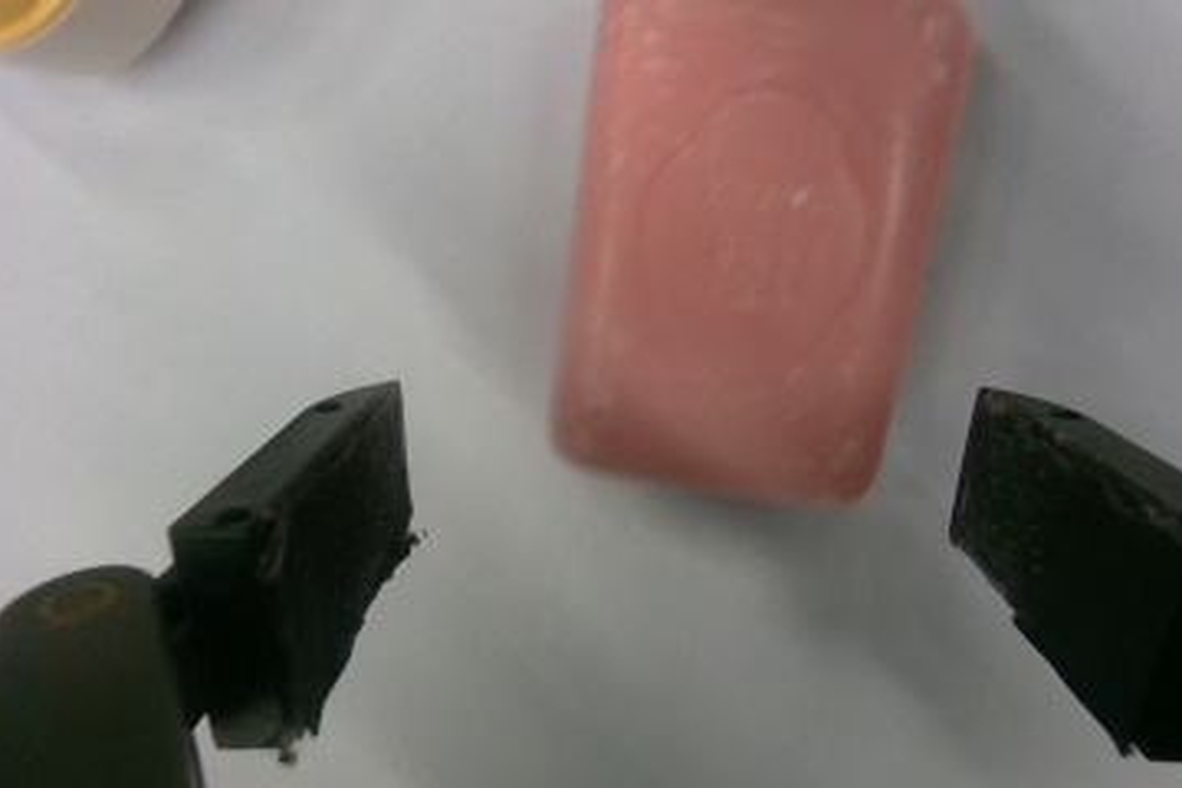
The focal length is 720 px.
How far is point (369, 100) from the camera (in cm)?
12.8
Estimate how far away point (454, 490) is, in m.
0.145
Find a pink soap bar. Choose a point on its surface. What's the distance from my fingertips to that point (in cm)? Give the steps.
Where the fingertips would meet: at (666, 435), depth: about 11.2 cm
Pink soap bar: at (776, 106), depth: about 9.6 cm
Ahead = object depth - fingertip depth = 9.6 - 11.2 = -1.6 cm
Right of the fingertips: about 1.4 cm
Down from the fingertips: about -4.5 cm
Straight-line distance = sqrt(ahead^2 + right^2 + down^2) = sqrt((-1.6)^2 + 1.4^2 + (-4.5)^2) = 5.0 cm
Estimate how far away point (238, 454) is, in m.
0.147
